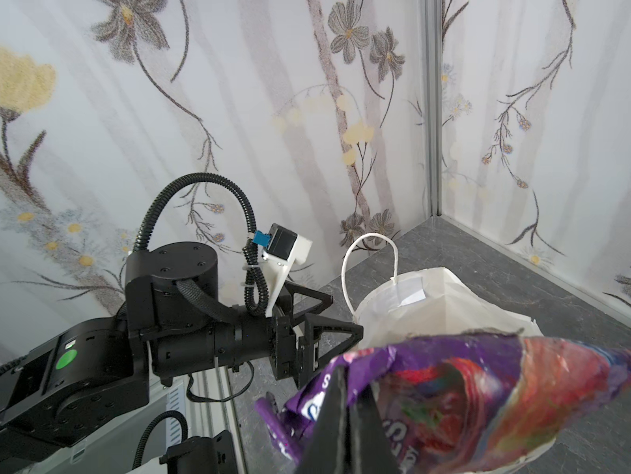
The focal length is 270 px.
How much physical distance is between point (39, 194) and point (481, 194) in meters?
0.89

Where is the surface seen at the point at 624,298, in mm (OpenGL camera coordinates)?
(612, -116, -460)

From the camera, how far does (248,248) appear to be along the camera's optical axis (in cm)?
30.5

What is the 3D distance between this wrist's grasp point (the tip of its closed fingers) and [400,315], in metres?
0.32

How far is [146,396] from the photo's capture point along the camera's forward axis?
26.5cm

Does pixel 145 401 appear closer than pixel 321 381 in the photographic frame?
No

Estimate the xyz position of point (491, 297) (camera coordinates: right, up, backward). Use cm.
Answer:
(39.9, -12.8, -56.5)

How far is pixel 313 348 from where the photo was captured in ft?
0.93

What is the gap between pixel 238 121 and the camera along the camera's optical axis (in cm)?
52.5

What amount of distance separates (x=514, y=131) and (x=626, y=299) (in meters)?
0.38

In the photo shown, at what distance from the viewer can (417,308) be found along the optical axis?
38.4 cm

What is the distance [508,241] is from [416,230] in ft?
0.80

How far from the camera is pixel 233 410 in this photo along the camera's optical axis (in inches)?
22.81

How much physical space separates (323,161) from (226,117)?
22.3 cm

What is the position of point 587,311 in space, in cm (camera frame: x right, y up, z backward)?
(54.8, -14.1, -47.9)

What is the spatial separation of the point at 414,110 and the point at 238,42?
0.44 m

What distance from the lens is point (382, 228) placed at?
81.1 centimetres

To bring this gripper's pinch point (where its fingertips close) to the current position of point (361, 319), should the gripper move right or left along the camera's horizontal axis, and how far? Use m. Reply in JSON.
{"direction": "right", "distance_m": 0.052}

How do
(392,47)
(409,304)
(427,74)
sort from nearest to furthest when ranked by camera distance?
(409,304) → (392,47) → (427,74)

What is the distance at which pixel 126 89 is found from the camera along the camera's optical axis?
1.454ft

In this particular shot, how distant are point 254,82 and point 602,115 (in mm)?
603

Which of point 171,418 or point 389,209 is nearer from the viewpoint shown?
point 171,418

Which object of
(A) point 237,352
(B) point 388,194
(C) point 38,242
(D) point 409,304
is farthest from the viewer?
(B) point 388,194

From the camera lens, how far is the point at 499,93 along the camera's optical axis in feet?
1.69

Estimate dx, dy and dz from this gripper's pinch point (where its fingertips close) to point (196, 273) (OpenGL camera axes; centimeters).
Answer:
(-11.4, 1.8, -15.8)

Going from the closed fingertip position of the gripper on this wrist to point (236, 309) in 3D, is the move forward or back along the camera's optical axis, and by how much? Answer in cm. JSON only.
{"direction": "forward", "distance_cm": 21.3}

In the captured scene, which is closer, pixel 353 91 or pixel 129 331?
pixel 129 331
